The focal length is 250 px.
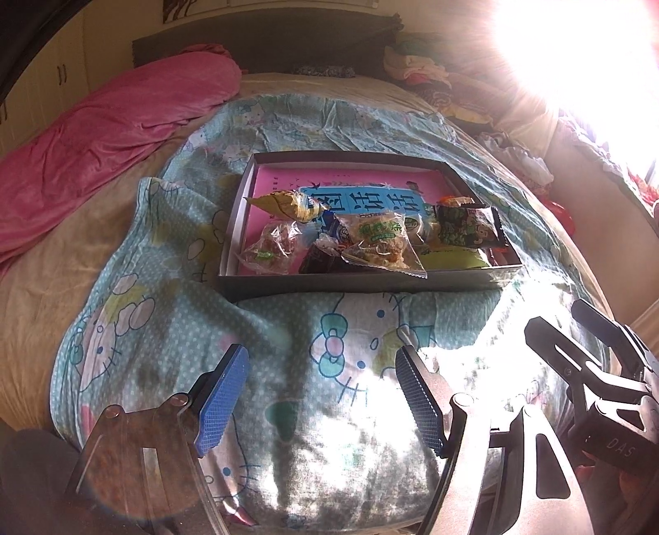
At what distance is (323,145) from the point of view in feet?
1.358

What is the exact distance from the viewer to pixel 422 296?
217mm

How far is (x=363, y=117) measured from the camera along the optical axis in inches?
19.89

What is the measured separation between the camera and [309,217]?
0.247 metres

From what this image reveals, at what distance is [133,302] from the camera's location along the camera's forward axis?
0.196 metres

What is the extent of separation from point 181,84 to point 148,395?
0.794 m

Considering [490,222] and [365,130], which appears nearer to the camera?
[490,222]

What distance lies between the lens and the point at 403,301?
212mm

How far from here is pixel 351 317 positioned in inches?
7.90

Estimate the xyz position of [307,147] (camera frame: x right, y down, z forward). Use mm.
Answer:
(-30, -240, 408)

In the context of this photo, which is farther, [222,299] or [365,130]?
[365,130]

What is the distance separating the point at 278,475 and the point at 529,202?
1.872ft

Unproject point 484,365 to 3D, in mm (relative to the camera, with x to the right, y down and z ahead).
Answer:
(144, 75, 187)

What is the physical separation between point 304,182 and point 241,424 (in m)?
0.287

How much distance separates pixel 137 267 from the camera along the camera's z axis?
224 mm

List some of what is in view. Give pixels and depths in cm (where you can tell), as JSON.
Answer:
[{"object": "shallow dark box", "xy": [354, 284], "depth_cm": 20.0}, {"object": "yellow bag", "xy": [284, 205], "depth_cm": 19.7}, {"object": "pink quilt", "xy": [103, 136]}, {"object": "dark green pack", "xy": [466, 226], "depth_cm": 20.5}, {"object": "clear candy bag", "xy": [272, 247]}, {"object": "light blue cartoon-print sheet", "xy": [338, 354], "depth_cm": 18.0}]

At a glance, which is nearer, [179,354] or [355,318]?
[179,354]

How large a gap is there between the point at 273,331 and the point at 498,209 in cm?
37.8
